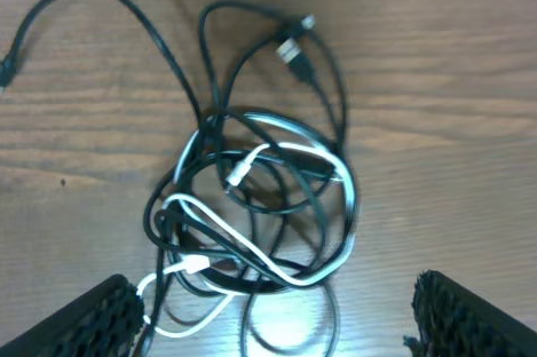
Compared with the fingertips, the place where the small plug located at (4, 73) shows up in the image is higher.
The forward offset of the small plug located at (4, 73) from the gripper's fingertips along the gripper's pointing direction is 19.0 cm.
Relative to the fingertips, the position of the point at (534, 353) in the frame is lower.
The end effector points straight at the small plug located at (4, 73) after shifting 19.2 cm left and 1.5 cm up.
